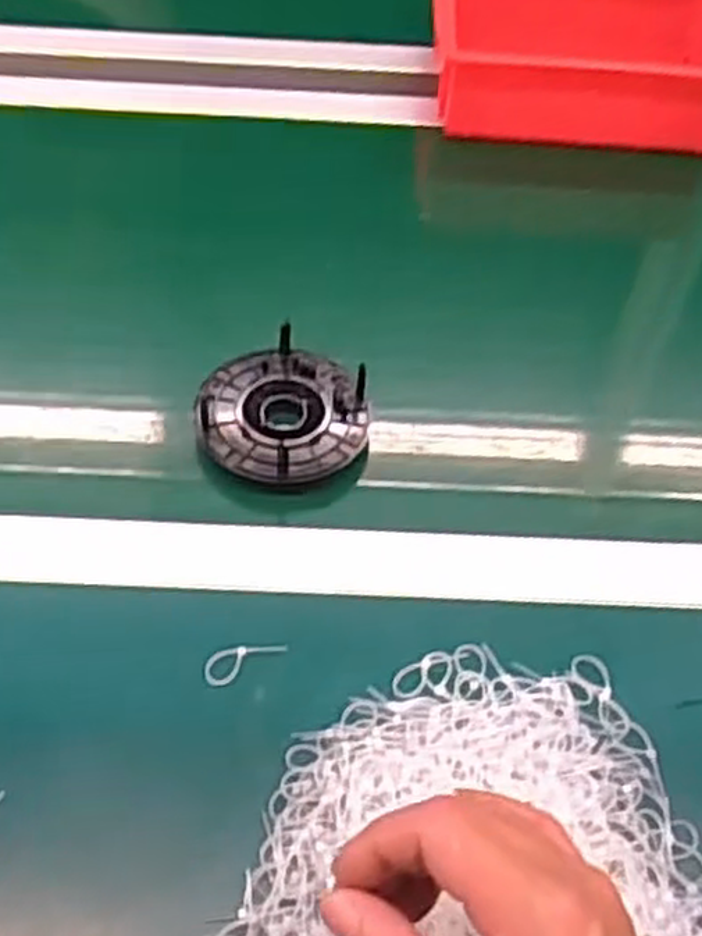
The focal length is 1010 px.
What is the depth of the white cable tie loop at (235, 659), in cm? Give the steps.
Opposite edges: (210, 687), (282, 645)
Actual span ≈ 4.2 cm
Span in the image = √((282 − 210)² + (687 − 645)²) = 83 px
Distance = focal length × actual span / span in the image = 1010 × 4.2 / 83 = 51.1 cm
